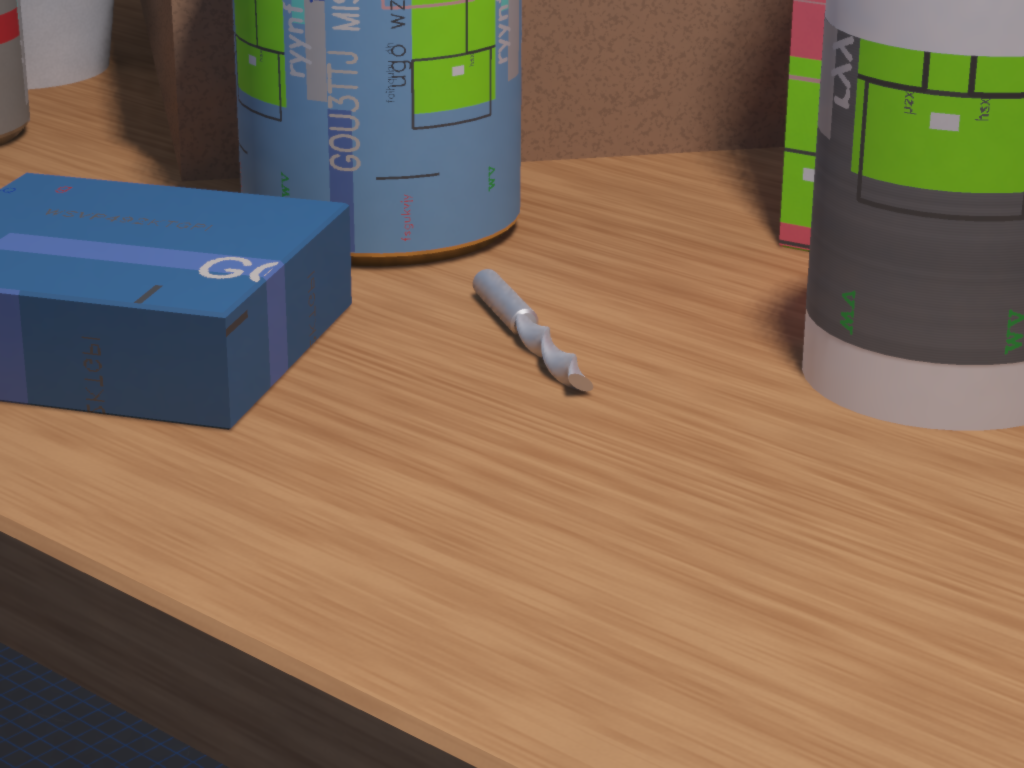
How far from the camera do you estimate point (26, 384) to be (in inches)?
18.09

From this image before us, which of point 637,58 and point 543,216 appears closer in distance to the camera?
point 543,216

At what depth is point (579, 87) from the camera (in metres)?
0.621

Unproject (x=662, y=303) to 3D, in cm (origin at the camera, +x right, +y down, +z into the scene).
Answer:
(3.7, -2.0, 52.1)

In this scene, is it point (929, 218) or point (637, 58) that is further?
point (637, 58)

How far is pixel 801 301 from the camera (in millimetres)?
523

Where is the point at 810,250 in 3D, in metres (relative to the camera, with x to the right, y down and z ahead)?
(0.065, -0.029, 0.470)

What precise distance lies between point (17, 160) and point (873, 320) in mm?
285

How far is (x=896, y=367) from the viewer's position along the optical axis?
452 mm

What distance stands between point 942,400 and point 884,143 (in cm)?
5.6

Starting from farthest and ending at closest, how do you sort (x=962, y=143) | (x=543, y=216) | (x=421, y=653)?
(x=543, y=216), (x=962, y=143), (x=421, y=653)

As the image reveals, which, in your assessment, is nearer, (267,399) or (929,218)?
(929,218)

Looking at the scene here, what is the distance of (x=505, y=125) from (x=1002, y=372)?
15.6 cm

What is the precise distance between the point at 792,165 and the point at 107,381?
0.630 ft

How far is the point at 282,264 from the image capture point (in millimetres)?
469

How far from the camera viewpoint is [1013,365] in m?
0.448

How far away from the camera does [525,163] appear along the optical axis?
2.050ft

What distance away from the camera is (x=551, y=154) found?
24.69 inches

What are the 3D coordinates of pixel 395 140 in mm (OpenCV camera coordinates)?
(-29, -60, 527)

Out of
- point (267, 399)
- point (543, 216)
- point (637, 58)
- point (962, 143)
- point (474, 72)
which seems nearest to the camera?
point (962, 143)

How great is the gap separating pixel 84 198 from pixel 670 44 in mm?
194

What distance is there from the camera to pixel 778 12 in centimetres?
62.5

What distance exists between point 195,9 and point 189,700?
10.23 inches
